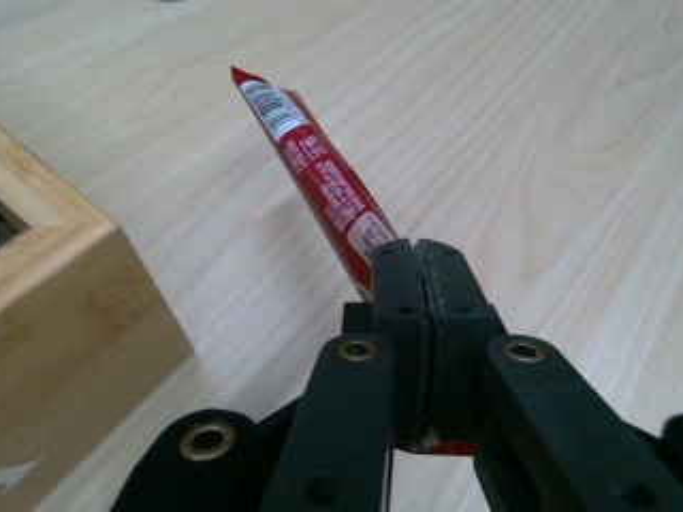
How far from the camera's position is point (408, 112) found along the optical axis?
0.242m

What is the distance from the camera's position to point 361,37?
276mm

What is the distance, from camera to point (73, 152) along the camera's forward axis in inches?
8.50

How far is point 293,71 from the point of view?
255mm

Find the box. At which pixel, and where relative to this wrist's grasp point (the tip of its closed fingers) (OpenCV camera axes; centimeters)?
[50,289], offset (-7.7, -0.1, -1.3)

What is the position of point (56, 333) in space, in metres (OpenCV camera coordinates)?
(-0.063, 0.017, 0.108)

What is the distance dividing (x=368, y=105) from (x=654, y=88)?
0.585ft

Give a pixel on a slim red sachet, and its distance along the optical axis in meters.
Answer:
(321,182), 0.149 meters

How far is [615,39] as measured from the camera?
0.293 metres

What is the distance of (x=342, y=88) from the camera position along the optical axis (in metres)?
0.249

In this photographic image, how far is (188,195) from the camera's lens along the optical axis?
0.205 m

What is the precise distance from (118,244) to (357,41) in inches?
8.46

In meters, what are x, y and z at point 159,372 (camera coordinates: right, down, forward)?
(-0.059, 0.038, 0.154)

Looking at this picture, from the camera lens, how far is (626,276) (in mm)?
190

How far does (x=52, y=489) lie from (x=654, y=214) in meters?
0.260

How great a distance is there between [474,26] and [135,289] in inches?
10.51

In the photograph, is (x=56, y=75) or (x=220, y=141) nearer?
(x=220, y=141)

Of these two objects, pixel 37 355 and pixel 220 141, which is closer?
pixel 37 355
